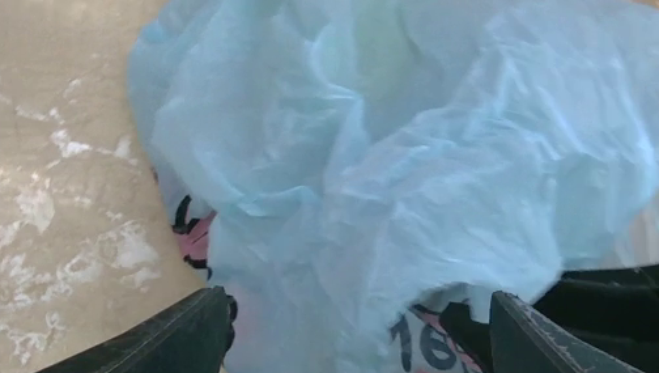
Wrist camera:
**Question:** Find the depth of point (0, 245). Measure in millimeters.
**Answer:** Around 283 mm

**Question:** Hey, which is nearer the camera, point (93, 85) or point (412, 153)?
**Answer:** Point (412, 153)

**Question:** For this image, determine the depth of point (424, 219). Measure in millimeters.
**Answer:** Around 196 mm

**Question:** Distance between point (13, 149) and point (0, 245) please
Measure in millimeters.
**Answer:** Around 46 mm

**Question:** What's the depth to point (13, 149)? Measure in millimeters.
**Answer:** Around 289 mm

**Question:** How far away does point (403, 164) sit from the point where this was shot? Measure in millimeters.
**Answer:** Around 204 mm

